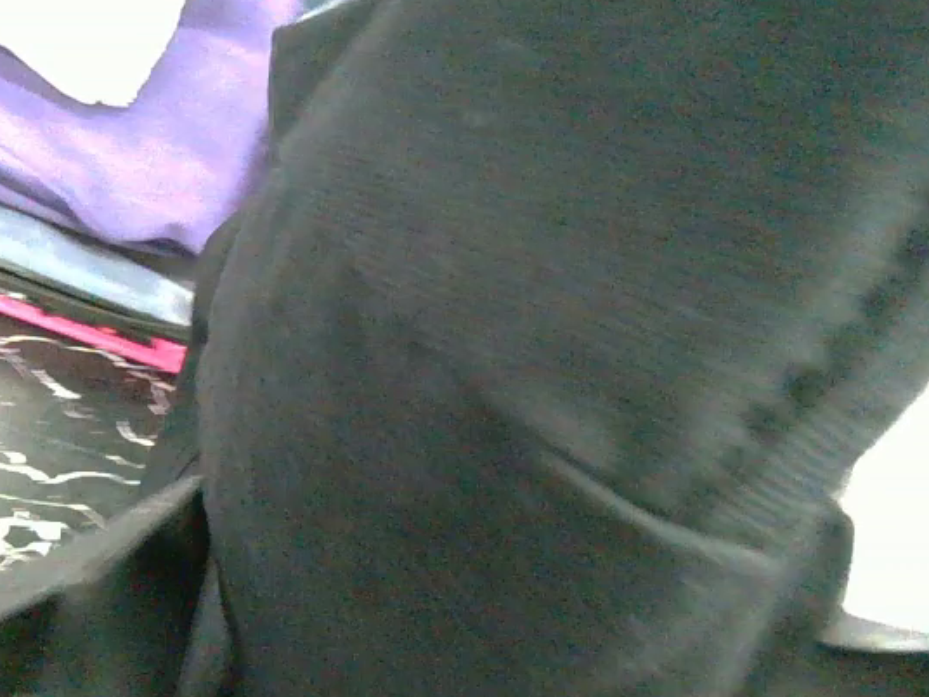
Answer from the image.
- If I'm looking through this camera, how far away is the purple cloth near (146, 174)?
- 35.8 cm
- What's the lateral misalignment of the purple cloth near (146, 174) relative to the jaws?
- left by 12.9 cm
